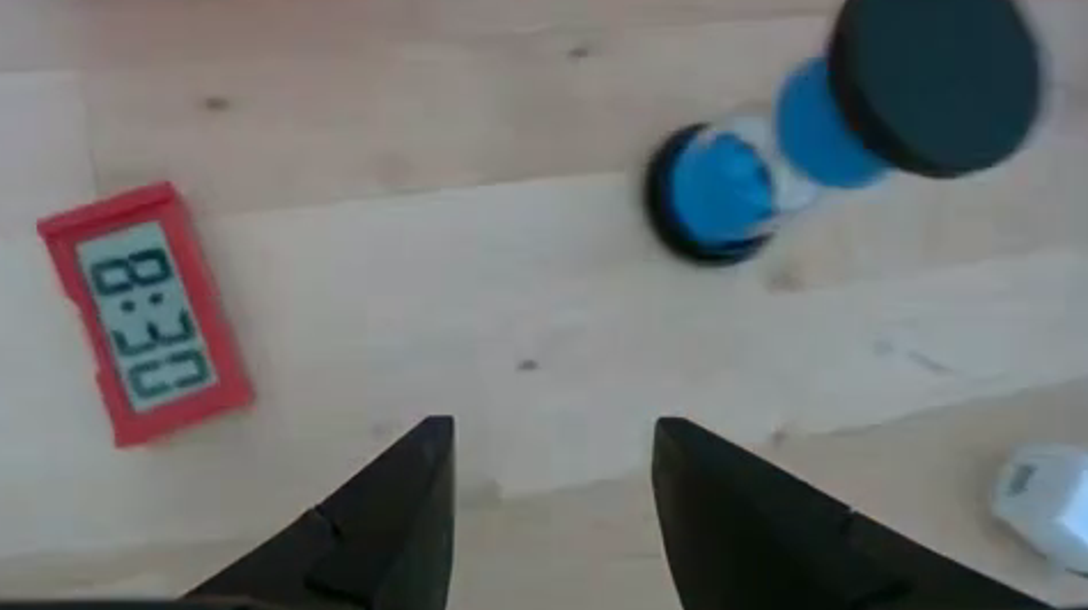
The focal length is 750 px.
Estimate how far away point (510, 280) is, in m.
0.22
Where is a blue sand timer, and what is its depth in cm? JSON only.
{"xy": [822, 122], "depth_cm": 15.6}
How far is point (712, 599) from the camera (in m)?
0.09
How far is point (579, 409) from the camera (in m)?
0.22
